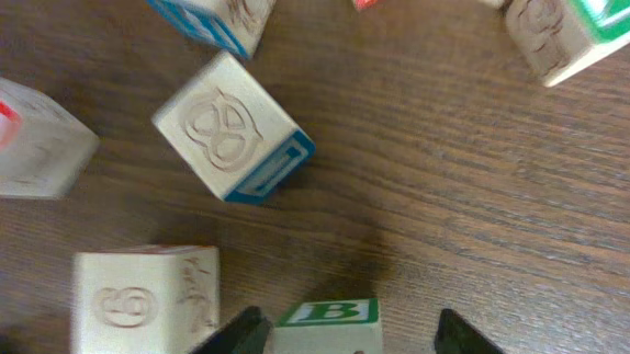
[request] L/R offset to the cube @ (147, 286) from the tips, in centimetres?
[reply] Left 5.7 centimetres
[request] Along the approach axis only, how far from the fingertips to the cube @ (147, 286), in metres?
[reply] About 0.009 metres
